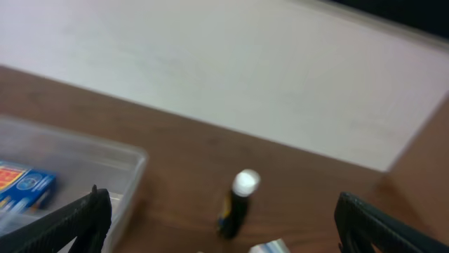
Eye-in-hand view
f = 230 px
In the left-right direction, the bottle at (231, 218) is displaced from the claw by 13 millimeters to the right.
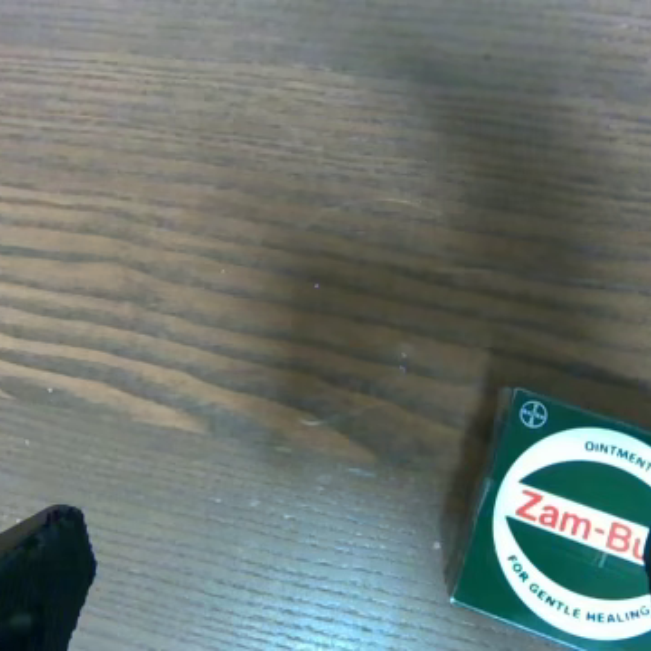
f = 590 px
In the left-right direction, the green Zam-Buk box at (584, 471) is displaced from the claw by 65 millimeters to the right.
